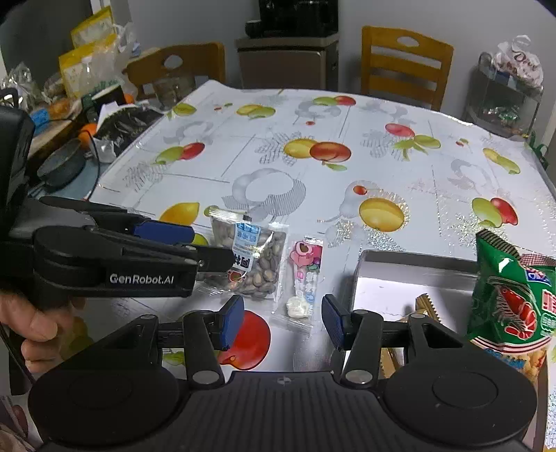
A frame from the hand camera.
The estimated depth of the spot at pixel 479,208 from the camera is 27.9 centimeters.
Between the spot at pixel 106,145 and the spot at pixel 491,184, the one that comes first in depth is the spot at pixel 491,184.
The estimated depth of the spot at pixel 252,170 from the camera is 35.2 centimeters.
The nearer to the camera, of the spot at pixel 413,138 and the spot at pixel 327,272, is the spot at pixel 327,272.
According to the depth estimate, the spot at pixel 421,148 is 36.9 centimeters from the camera.
